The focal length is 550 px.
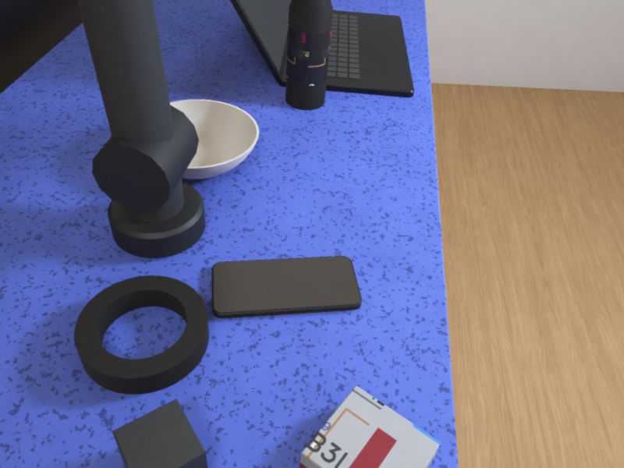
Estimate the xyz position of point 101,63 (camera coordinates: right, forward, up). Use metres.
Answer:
(-0.171, 0.446, 0.139)

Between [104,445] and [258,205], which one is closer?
[104,445]

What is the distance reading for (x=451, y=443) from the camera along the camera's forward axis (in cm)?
43.9

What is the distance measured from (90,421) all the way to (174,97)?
1.704ft

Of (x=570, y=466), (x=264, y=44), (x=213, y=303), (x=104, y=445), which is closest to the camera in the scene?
(x=104, y=445)

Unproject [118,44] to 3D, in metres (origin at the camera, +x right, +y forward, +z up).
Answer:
(-0.153, 0.433, 0.150)

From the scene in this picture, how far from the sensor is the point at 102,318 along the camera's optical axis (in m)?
0.484

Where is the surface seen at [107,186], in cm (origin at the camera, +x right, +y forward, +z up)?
(-19.3, 51.7, 4.5)

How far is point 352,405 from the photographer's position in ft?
1.405

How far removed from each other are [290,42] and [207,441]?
1.774 ft

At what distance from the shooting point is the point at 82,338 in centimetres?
46.0

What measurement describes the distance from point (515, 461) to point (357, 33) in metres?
1.132

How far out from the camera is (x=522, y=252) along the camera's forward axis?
2011 mm

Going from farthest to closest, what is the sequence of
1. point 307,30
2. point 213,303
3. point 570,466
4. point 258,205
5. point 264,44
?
point 570,466 → point 264,44 → point 307,30 → point 258,205 → point 213,303

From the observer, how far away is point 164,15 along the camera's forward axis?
40.81 inches

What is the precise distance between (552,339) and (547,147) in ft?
3.853

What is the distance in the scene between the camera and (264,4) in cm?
89.1

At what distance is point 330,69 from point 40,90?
0.438 metres

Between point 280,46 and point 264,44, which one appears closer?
point 264,44

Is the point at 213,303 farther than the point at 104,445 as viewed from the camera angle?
Yes

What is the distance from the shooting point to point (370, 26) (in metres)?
1.034

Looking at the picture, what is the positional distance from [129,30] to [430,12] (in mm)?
2571

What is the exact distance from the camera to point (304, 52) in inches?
29.59
